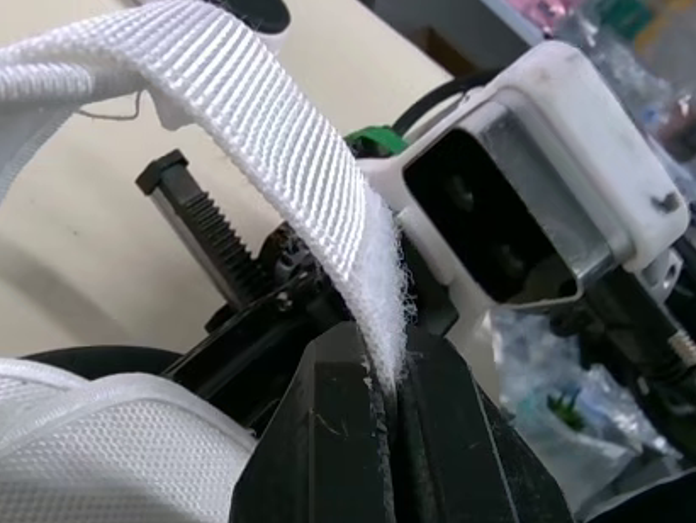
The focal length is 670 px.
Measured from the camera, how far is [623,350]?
0.151 m

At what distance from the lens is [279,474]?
0.064 m

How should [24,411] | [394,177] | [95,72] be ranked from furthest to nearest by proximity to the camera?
[394,177] > [24,411] > [95,72]

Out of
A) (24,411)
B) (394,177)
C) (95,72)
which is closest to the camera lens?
(95,72)

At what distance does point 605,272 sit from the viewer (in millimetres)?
131

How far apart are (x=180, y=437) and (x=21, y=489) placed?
0.029 meters

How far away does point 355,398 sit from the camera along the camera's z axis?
70 millimetres

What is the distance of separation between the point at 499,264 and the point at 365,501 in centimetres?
9.5

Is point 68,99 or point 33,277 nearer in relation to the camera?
point 68,99

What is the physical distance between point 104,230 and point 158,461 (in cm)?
12.1

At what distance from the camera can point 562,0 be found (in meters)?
1.391

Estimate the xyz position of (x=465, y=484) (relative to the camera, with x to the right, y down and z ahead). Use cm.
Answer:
(1.1, 2.1, 6.2)

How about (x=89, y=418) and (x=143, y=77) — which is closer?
(x=143, y=77)

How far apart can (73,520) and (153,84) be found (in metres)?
0.068

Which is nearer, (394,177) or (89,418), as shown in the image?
(89,418)

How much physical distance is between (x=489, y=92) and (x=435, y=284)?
0.057 meters

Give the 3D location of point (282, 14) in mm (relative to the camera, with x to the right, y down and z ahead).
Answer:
(-35, -131, 358)

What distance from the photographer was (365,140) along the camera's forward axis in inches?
8.26

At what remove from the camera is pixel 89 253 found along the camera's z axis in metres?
0.204

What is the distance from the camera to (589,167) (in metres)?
0.127

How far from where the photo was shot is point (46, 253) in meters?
0.194

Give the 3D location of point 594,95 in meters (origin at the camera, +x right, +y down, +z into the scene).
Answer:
(0.046, -0.031, 0.127)

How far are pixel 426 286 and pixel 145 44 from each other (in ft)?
0.381
